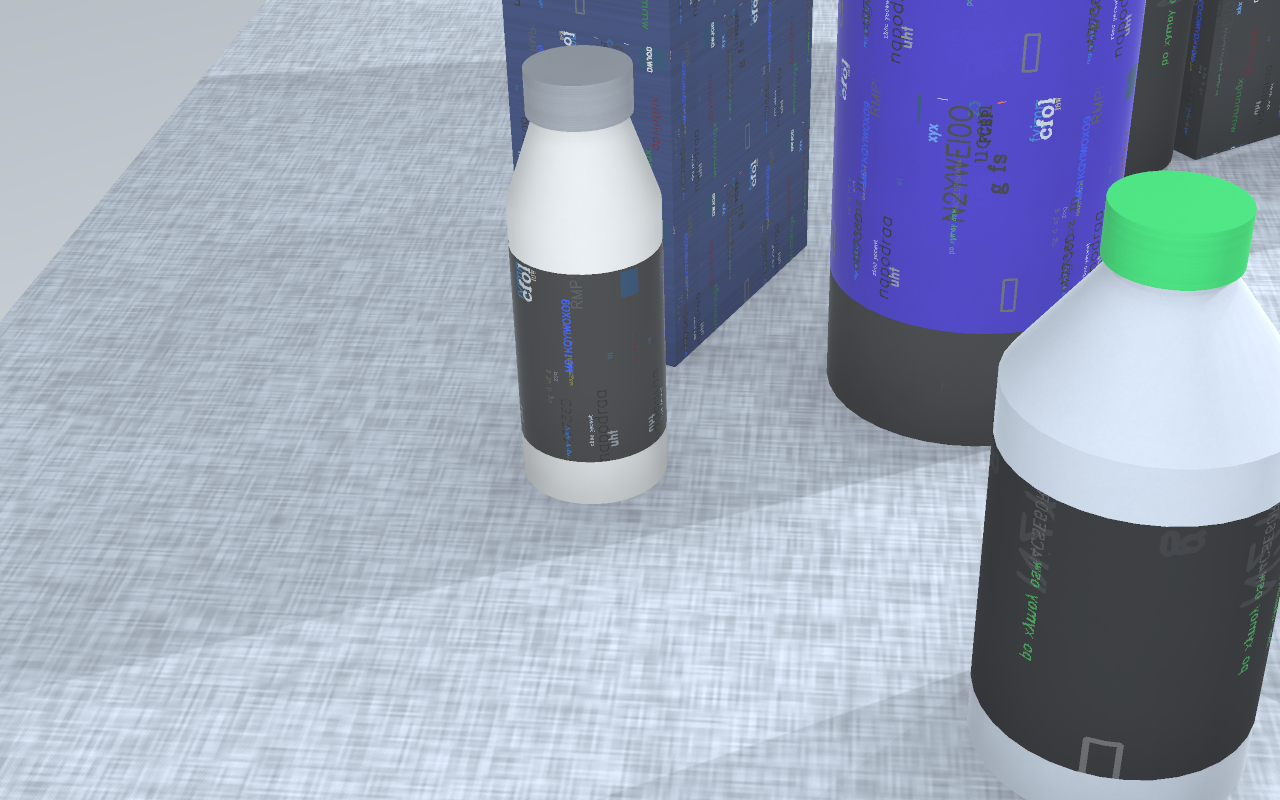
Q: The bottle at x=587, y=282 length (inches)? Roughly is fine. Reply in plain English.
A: Around 5in, longest side.
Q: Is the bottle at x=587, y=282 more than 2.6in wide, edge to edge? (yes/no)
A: No
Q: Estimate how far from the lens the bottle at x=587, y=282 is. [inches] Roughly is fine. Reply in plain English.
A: It's 20in away.
